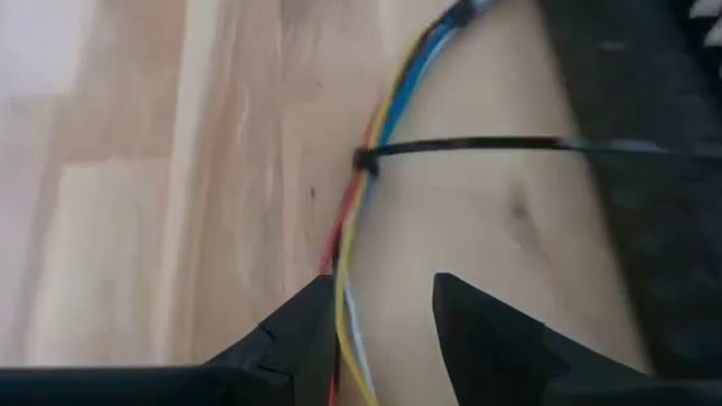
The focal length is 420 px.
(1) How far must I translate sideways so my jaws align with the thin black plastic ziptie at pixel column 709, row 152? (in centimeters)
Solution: 10.9 cm to the right.
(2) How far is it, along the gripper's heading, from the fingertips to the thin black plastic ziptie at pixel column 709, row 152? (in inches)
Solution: 1.6 in.
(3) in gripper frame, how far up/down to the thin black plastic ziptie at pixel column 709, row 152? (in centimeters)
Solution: 2.6 cm up.
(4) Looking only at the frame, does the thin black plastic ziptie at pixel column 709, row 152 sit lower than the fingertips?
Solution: No.
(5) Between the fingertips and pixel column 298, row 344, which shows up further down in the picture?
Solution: Pixel column 298, row 344.
